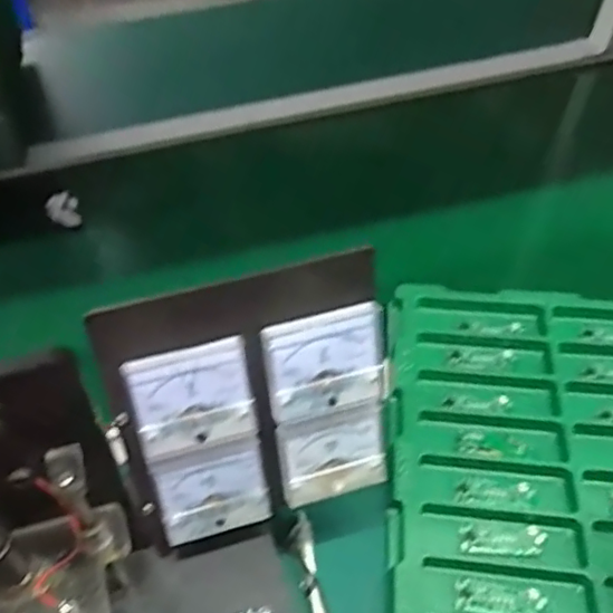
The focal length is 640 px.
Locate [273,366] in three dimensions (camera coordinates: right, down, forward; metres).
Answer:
(-0.019, 0.035, 0.345)

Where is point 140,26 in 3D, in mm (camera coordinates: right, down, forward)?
(-257, -409, 1025)

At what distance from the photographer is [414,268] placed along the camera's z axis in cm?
81.5

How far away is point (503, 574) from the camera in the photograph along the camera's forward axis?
42.9cm

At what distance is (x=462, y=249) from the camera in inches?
34.00

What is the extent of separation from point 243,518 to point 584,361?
34.0 centimetres

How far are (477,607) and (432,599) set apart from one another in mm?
29

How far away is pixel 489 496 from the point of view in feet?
1.553

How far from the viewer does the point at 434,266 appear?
0.842 meters

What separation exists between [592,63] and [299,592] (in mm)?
852

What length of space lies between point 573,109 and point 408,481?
748mm

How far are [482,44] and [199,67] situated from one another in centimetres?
50.8

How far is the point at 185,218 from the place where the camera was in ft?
3.870

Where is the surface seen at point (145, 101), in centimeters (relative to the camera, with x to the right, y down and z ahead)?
(-26.0, -31.3, 105.7)

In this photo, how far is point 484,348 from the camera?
57.7cm

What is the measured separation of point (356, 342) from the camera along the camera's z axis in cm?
36.2

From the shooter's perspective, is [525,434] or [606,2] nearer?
[525,434]

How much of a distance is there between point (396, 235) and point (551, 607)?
1.453 feet

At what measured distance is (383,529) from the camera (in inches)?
18.01
